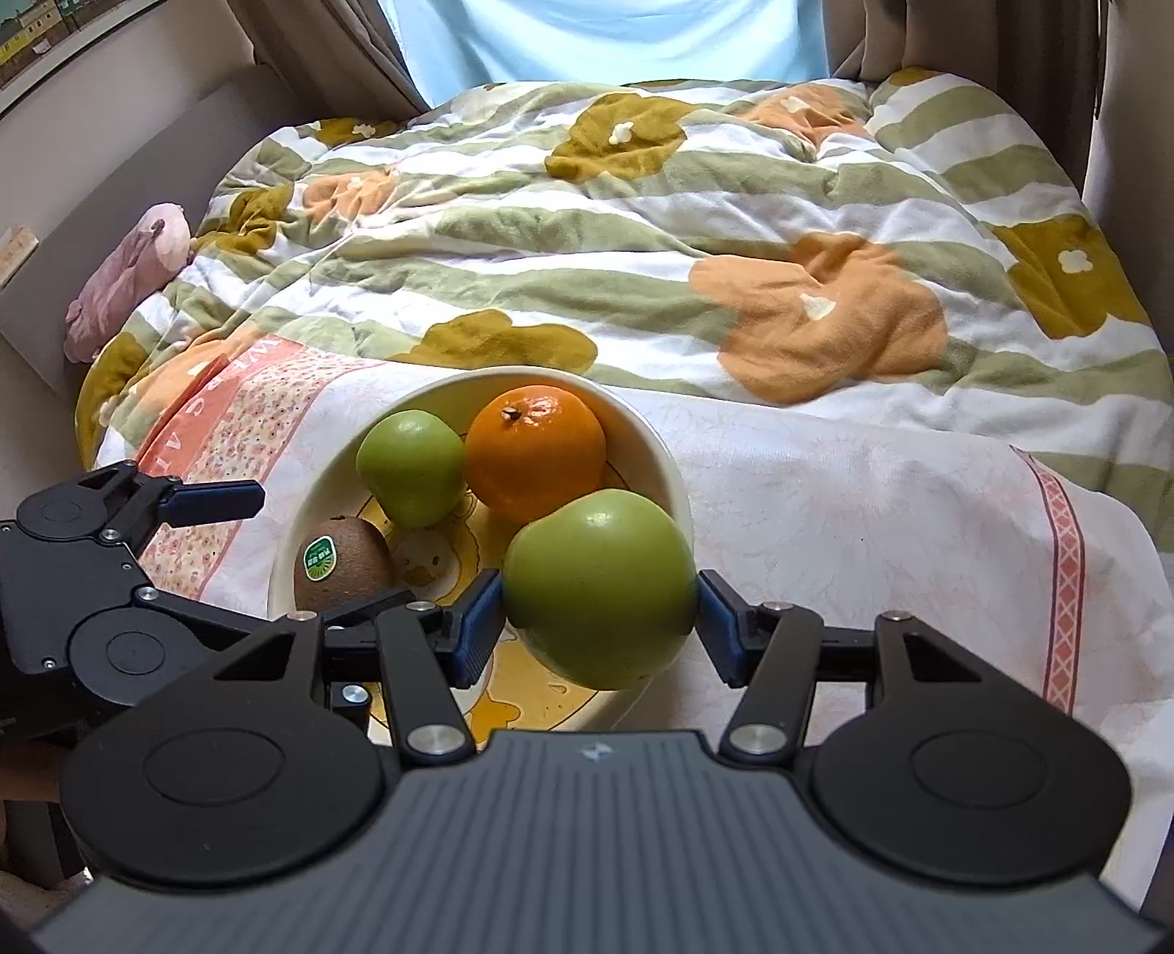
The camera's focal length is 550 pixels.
Moving the green apple near column 601, row 577 over to the patterned cloth near column 886, row 253 requires a horizontal shift in the frame to the right.
The side of the image the green apple near column 601, row 577 must move toward to reach the kiwi near column 344, row 558 is the left.
Compared with the bowl near column 515, row 693, the patterned cloth near column 886, row 253 sits to the right in the photo.
The green apple near column 601, row 577 is the target; the vertical direction the patterned cloth near column 886, row 253 needs to travel in the image is down.
The vertical direction in the picture that takes the kiwi near column 344, row 558 to the patterned cloth near column 886, row 253 is up.
